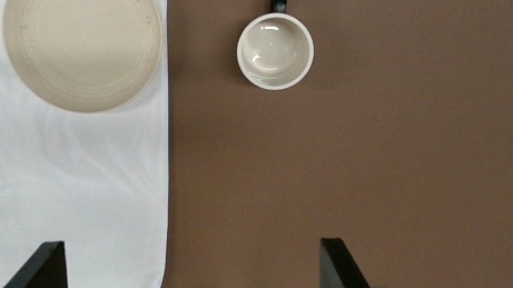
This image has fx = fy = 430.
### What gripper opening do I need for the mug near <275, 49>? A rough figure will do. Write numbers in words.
Ten centimetres

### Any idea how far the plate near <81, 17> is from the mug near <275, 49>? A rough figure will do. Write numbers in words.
Twenty-eight centimetres

